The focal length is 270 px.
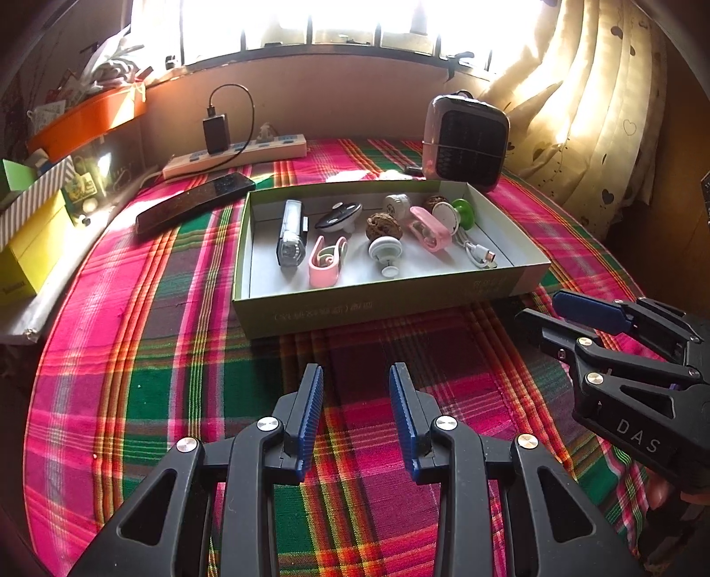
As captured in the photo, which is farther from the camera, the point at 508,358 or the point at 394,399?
the point at 508,358

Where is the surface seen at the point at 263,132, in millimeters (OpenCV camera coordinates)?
(-158, -291, 387)

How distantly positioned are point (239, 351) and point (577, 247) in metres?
0.421

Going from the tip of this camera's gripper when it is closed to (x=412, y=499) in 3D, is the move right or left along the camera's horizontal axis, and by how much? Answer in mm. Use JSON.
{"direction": "right", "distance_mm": 29}

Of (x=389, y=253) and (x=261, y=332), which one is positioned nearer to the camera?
(x=261, y=332)

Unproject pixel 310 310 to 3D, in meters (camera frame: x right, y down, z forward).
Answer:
(-0.025, 0.005, 0.156)

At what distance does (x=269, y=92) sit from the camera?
0.420 meters

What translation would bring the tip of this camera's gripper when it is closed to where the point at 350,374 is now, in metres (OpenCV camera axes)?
(-0.002, 0.007, 0.025)

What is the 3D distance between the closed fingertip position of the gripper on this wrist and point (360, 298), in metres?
0.046

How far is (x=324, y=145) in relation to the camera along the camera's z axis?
45.9 centimetres

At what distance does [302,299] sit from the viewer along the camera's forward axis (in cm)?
14.7

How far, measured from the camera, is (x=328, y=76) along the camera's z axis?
1.363ft

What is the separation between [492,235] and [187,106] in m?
0.621

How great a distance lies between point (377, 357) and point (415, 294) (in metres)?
0.045

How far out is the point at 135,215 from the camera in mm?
279

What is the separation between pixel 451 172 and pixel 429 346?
261mm

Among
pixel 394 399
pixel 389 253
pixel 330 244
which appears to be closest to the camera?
pixel 394 399

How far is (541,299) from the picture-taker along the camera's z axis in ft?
0.681

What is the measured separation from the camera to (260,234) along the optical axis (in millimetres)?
239

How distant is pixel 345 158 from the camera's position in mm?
407

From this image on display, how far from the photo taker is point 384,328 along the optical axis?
17.9 centimetres

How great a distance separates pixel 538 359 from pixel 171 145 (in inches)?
28.37

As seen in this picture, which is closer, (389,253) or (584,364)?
(584,364)

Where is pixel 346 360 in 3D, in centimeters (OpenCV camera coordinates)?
(-0.5, 3.5, 16.2)

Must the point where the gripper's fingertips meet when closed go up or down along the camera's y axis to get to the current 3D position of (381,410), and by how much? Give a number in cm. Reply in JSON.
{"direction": "down", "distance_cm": 2.4}

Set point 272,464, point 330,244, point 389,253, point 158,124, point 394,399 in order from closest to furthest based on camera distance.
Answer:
1. point 272,464
2. point 394,399
3. point 389,253
4. point 330,244
5. point 158,124

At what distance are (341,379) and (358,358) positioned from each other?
0.057ft
